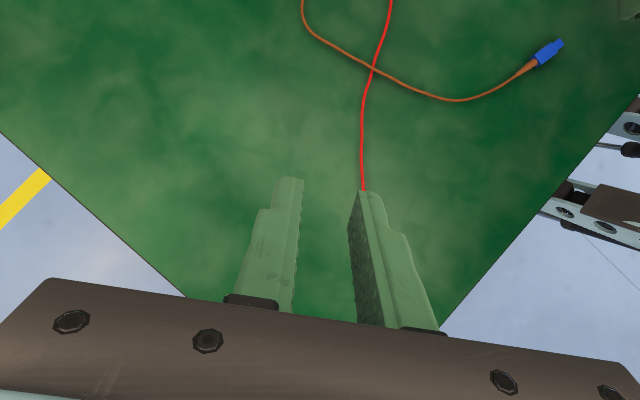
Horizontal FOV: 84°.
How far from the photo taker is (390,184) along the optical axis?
0.361m

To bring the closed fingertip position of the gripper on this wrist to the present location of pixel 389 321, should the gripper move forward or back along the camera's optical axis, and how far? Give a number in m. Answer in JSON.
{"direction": "back", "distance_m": 0.066}

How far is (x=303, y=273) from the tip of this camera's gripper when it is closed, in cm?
21.2

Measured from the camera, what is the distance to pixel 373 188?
1.180 feet

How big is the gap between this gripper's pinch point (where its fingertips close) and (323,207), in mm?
202

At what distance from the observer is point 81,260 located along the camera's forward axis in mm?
1085

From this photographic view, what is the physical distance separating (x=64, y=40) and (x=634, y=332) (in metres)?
1.750

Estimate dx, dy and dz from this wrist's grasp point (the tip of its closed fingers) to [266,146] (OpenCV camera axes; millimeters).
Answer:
(-55, -55, 198)

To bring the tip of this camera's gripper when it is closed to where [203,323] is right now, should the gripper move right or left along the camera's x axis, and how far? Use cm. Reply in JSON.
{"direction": "left", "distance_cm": 2.2}

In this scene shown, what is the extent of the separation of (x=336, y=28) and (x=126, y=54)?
20.6 centimetres

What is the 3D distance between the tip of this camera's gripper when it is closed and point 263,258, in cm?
6.1

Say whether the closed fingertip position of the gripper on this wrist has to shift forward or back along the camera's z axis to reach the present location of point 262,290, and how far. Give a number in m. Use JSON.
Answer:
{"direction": "back", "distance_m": 0.067}

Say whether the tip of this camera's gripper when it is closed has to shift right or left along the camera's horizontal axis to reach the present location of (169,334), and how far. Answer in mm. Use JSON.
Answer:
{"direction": "left", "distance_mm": 26}

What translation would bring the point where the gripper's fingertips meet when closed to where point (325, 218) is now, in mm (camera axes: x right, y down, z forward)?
(3, 17, 202)

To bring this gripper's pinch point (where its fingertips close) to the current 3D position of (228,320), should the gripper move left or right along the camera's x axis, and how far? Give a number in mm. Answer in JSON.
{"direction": "left", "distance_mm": 18}

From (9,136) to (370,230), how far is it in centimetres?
37.4

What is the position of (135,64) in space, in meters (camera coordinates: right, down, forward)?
(-0.177, -0.130, 0.340)

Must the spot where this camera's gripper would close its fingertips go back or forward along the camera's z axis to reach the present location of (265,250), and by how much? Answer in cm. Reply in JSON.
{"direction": "back", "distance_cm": 5.3}

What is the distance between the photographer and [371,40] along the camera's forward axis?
0.362 metres

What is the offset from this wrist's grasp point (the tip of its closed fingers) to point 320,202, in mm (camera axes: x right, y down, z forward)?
(-2, 1, 202)
